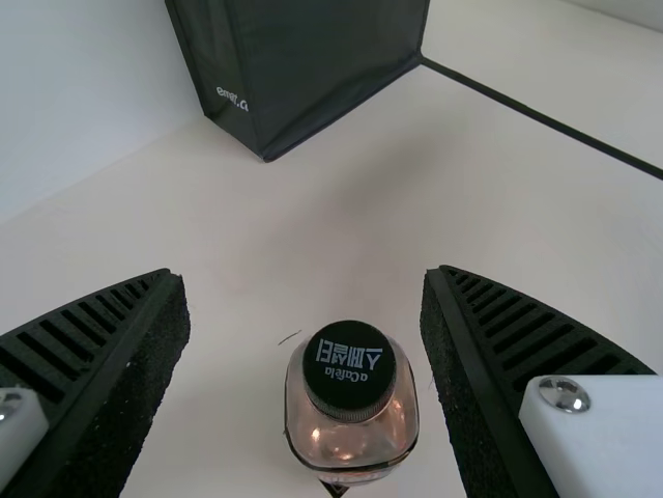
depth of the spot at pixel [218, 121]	51.3 centimeters
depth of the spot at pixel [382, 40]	49.9 centimeters
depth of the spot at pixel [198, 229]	42.2 centimeters
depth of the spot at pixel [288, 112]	45.7 centimeters
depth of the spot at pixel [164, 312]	10.4 centimeters
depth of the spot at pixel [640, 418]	6.2 centimeters
